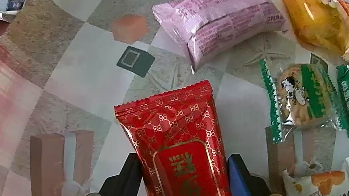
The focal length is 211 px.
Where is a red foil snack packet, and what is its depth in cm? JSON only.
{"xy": [170, 130], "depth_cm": 11.9}
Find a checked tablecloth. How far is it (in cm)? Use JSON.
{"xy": [74, 62], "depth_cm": 14.3}
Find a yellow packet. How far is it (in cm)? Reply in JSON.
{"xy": [310, 14], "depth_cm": 15.1}
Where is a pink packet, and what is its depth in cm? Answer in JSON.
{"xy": [218, 24], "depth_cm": 13.3}
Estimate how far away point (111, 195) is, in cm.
8.2
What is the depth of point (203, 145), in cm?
11.8
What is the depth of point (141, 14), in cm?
16.5
